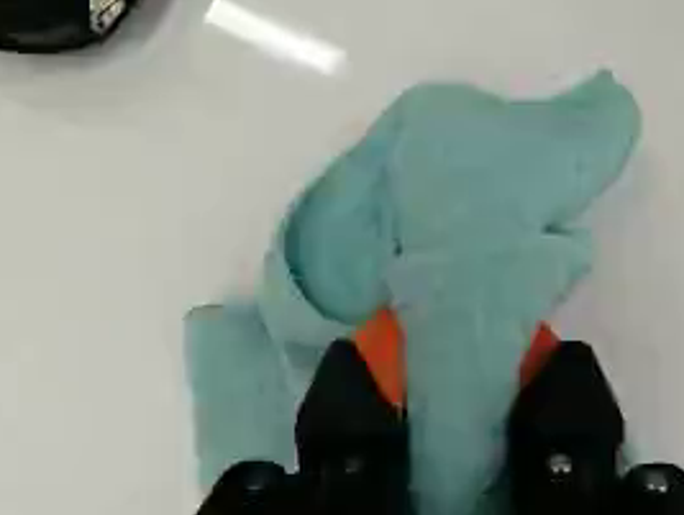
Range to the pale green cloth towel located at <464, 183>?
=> About 15.1 centimeters
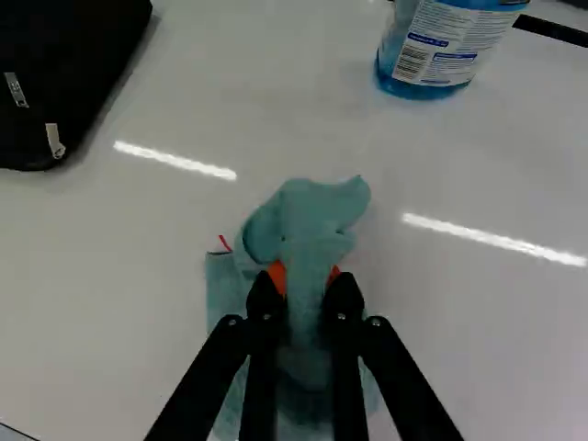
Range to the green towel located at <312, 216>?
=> About 15.8 centimeters
